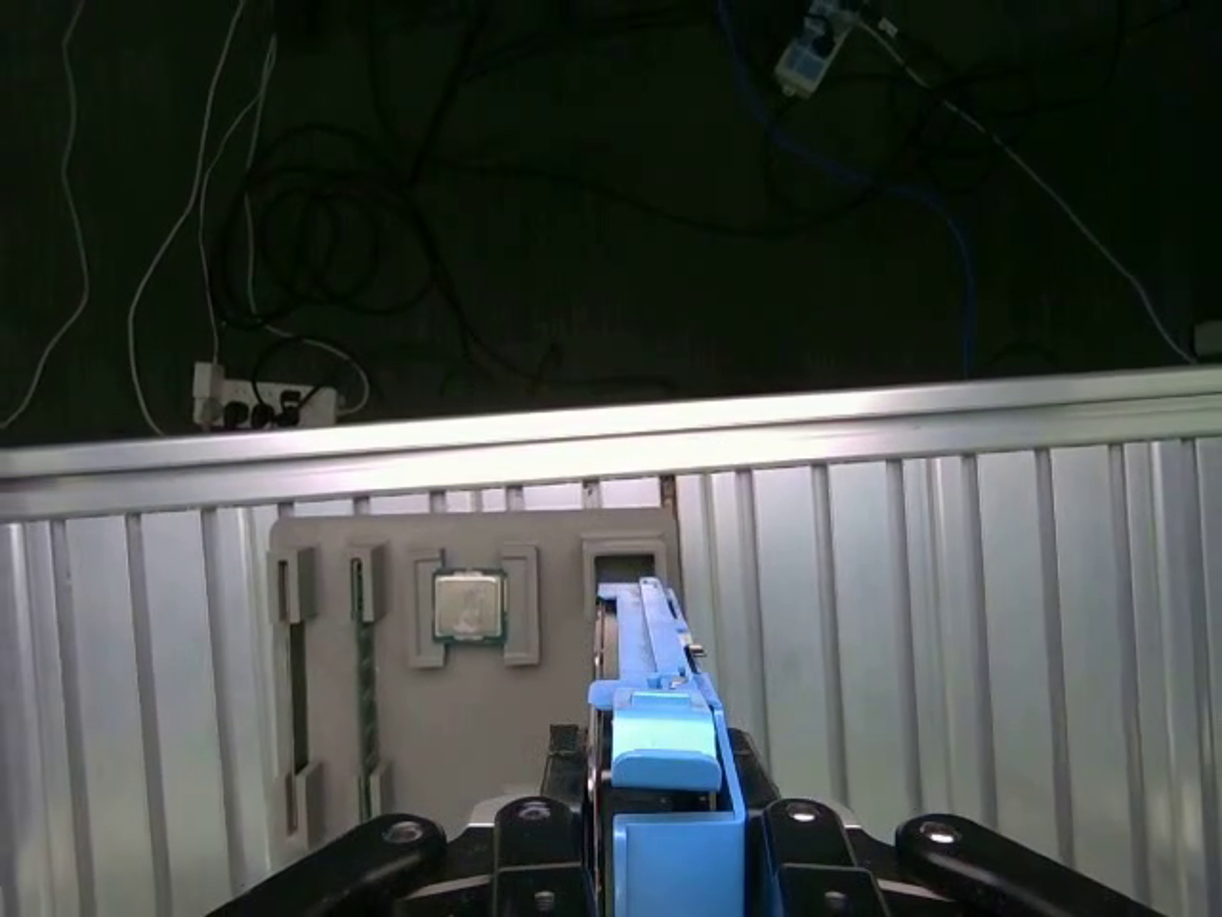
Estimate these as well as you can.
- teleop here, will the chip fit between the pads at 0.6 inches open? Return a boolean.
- False
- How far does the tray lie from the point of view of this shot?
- Approx. 15.2 inches.
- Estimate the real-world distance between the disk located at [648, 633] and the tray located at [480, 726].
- Approx. 9.1 inches.
